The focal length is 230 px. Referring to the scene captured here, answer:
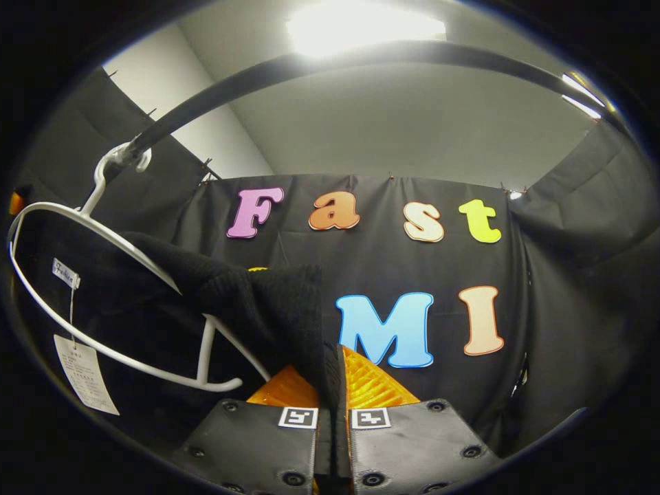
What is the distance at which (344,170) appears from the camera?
2.799m

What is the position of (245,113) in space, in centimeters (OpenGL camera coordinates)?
(-99.0, 177.6, -197.8)

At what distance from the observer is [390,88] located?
4.996 feet

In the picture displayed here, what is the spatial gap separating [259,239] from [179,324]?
0.856m

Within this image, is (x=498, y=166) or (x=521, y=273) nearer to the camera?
(x=521, y=273)

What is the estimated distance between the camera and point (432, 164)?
7.779 ft

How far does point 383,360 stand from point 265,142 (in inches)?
113.34

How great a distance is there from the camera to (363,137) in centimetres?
222.2

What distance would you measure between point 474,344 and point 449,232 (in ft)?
1.692

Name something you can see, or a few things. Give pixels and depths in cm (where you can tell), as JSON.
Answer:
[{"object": "white hanger", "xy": [105, 229]}, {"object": "black knit garment", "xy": [249, 295], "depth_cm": 12.9}]

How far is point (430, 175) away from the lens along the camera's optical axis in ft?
8.407

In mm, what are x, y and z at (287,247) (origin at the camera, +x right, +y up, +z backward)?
(-181, -1, -916)

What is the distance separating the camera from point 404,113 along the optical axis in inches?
70.26

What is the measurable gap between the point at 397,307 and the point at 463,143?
2369mm

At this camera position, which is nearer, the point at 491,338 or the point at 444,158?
the point at 491,338

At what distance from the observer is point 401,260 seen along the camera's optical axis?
0.792 m

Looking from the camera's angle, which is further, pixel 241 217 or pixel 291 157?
pixel 291 157

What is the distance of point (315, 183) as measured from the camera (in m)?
1.121
